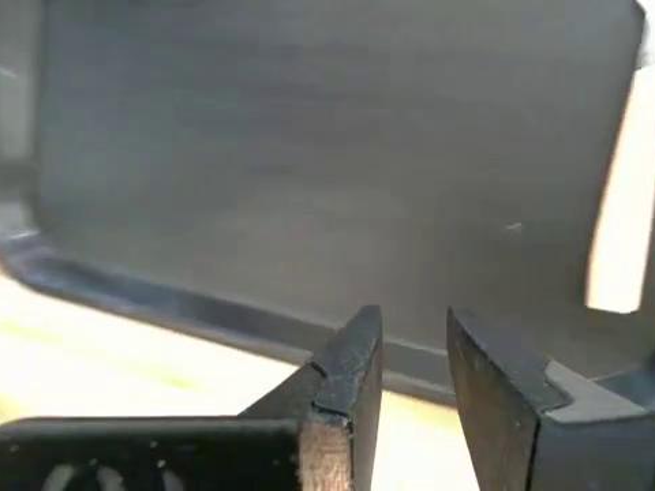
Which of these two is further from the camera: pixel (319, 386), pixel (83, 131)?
Pixel (83, 131).

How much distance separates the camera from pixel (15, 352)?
0.364m.

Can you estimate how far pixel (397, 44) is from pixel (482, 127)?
0.067m.

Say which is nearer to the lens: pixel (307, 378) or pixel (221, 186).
Pixel (307, 378).

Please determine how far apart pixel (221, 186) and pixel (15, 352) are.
0.223m.

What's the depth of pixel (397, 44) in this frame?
0.242m.

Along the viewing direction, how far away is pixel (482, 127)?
0.228m.

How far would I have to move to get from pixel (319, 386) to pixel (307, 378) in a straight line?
0.004m.

